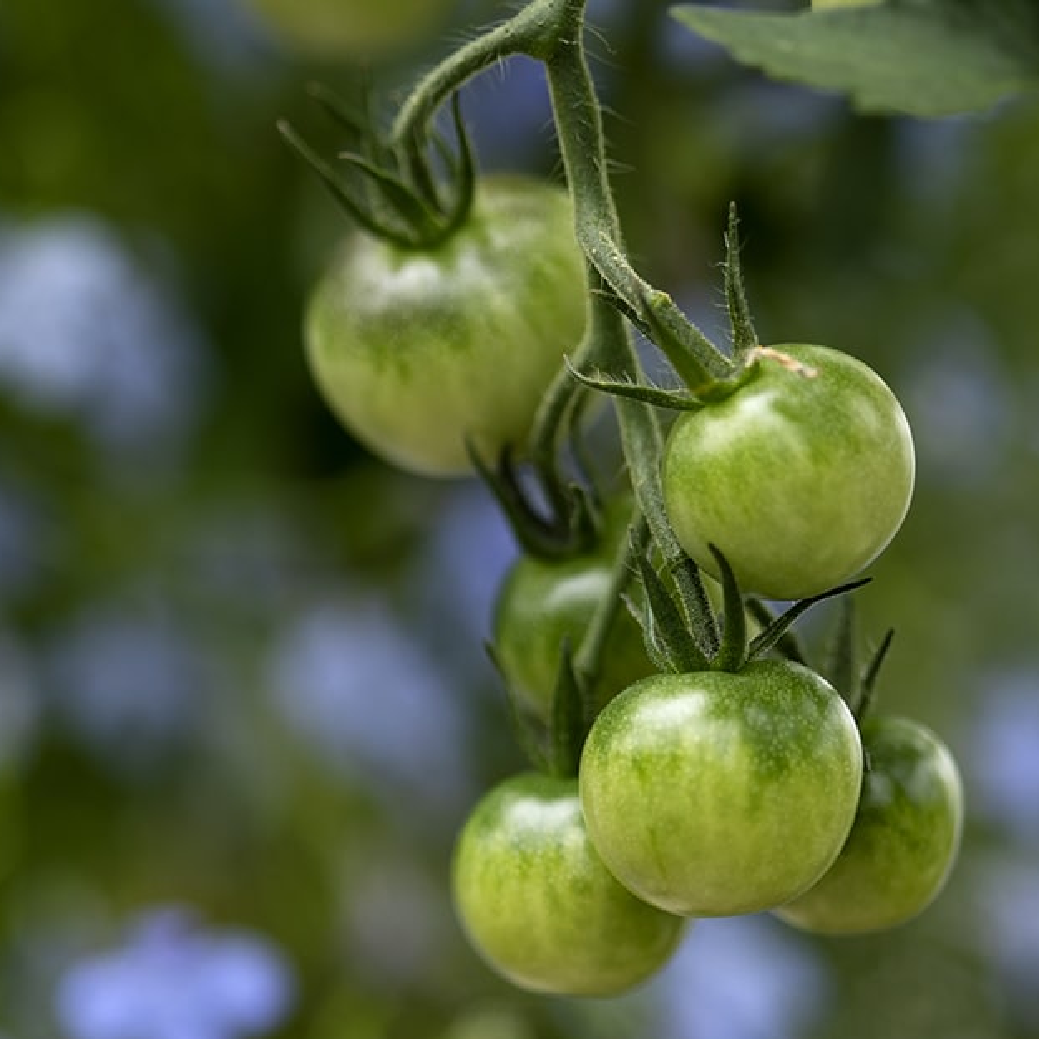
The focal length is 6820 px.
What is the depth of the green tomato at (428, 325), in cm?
78.9
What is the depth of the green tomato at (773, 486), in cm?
73.8
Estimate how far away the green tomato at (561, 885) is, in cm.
76.9
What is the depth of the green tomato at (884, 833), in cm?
76.9
